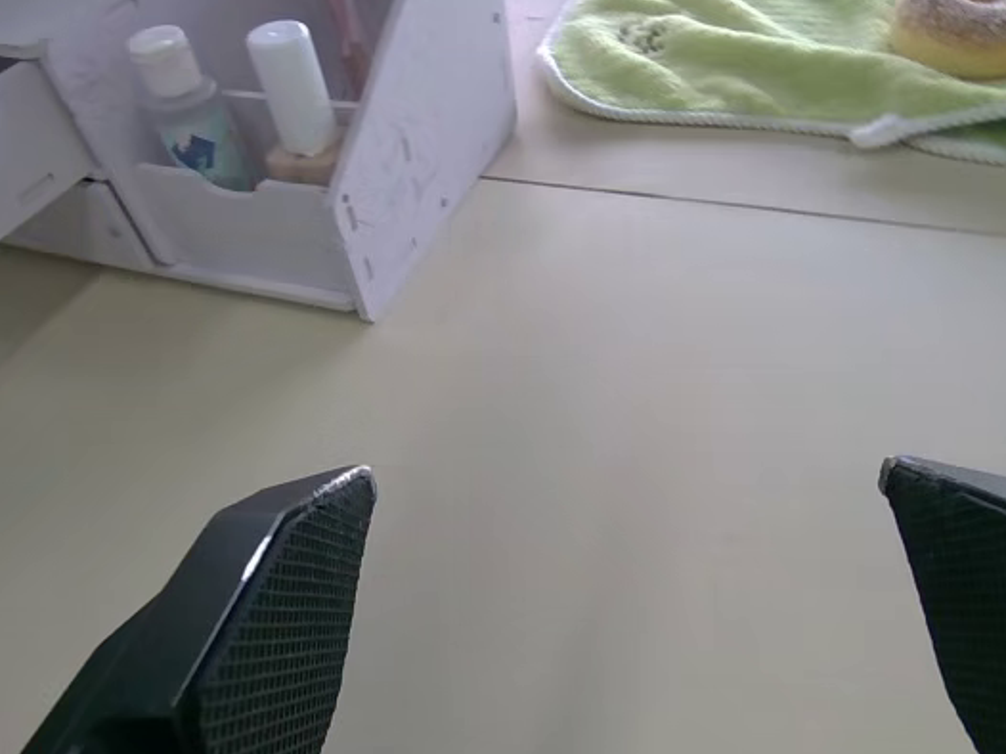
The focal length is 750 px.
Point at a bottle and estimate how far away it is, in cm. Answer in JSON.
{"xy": [182, 100], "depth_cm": 30.6}
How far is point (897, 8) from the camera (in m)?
0.438
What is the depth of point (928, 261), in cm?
35.5
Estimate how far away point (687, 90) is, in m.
0.444
